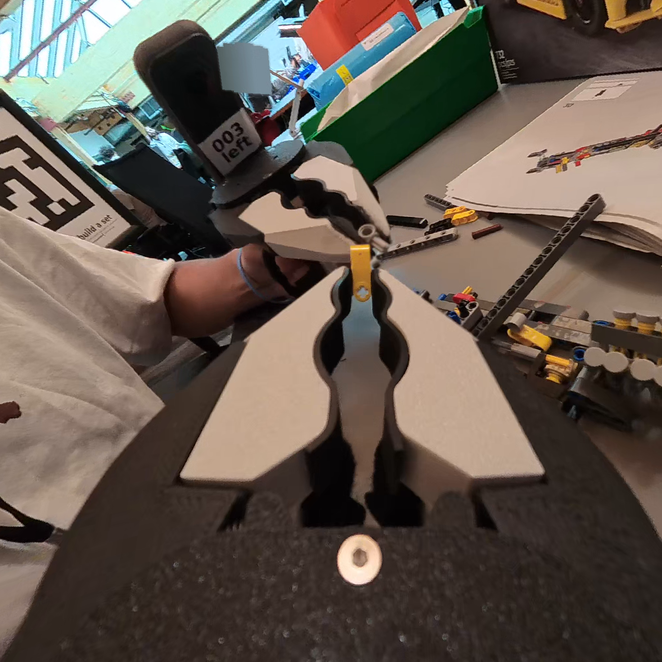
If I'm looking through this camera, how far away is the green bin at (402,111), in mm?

477 millimetres.

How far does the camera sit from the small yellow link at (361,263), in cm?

13.8 centimetres.

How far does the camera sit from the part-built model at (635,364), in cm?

12.2 centimetres.

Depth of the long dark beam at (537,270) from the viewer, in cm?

19.5 centimetres.

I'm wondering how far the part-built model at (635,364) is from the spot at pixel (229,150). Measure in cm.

25.9 centimetres.

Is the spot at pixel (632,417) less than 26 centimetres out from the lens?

Yes.

